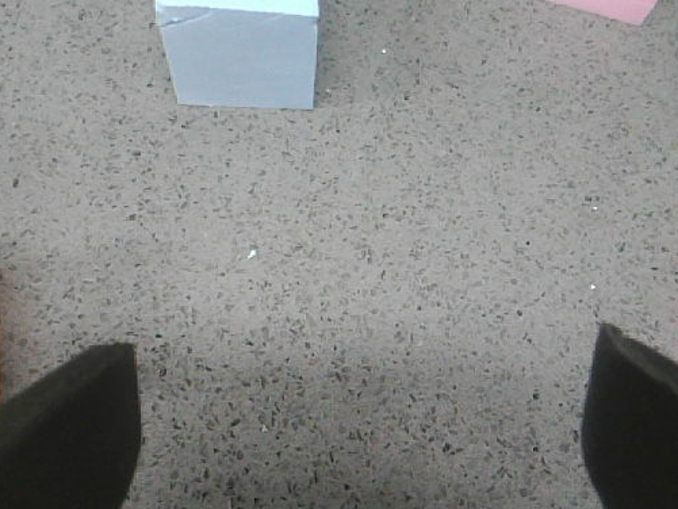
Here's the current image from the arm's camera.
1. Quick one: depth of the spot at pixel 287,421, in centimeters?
24.4 centimeters
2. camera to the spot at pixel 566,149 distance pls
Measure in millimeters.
303 millimeters
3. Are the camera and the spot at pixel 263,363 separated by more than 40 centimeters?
no
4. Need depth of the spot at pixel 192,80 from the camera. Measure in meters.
0.279 meters
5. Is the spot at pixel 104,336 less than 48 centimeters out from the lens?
yes
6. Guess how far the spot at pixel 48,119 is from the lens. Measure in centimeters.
28.5 centimeters
